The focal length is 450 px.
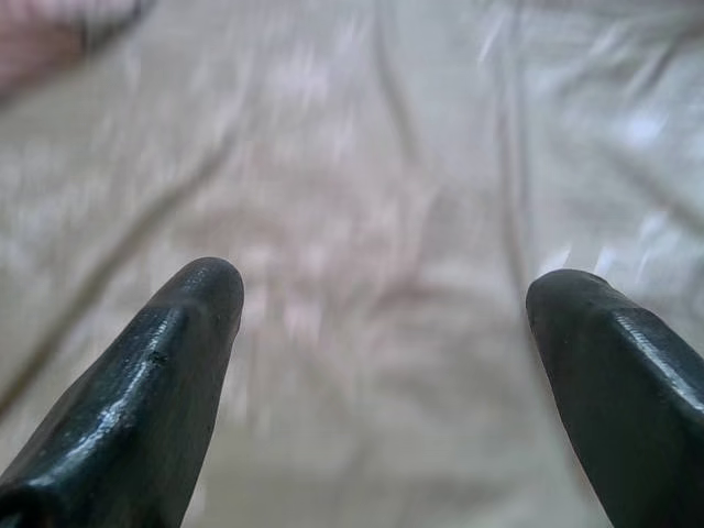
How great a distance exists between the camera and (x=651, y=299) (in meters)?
0.358

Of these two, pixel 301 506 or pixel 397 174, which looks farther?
pixel 397 174

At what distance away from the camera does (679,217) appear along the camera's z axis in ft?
1.328

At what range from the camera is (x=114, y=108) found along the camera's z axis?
0.513 metres

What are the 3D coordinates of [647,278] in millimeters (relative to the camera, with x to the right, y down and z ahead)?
(251, 15, 369)

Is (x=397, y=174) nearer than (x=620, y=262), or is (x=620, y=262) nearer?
(x=620, y=262)

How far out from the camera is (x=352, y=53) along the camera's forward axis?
555 mm

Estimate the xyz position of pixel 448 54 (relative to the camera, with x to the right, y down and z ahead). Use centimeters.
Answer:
(12.2, -25.8, 54.7)

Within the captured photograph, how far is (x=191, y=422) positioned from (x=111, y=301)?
1.180ft

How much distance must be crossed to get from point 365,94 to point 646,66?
1.129 ft

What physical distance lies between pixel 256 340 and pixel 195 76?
361mm

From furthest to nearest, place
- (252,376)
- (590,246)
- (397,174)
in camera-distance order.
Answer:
(397,174) → (590,246) → (252,376)

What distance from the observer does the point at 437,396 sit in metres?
0.329

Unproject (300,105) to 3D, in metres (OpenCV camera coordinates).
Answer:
(-0.057, -0.180, 0.508)

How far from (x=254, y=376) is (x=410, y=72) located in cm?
39.9

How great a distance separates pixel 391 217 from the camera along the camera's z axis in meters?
0.420

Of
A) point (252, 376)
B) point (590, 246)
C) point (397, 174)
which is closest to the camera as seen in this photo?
point (252, 376)

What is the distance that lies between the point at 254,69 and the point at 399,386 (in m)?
0.422

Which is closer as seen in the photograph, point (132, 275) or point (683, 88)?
point (132, 275)

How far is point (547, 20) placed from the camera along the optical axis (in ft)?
1.896

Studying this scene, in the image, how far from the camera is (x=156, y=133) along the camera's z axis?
19.26 inches

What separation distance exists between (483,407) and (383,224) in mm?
183

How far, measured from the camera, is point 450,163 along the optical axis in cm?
45.3
